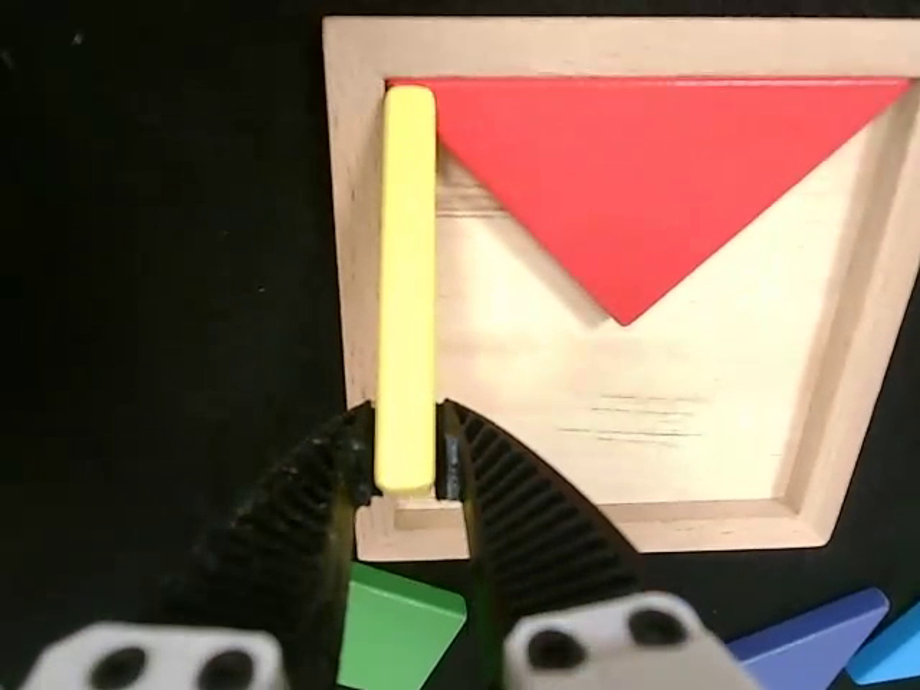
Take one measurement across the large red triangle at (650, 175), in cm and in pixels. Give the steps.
Physical size ≈ 4.5 cm
Endpoints: (650, 79), (650, 306)
Size in pixels = 306 - 79 = 227 px
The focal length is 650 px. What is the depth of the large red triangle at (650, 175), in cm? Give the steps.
Depth = focal length × physical size / size in pixels = 650 × 4.5 / 227 = 12.9 cm
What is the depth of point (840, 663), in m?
0.197
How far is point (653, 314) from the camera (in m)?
0.147
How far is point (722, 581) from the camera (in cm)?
18.6
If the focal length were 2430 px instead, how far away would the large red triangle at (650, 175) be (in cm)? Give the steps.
Depth = focal length × physical size / size in pixels = 2430 × 4.5 / 227 = 48.2 cm
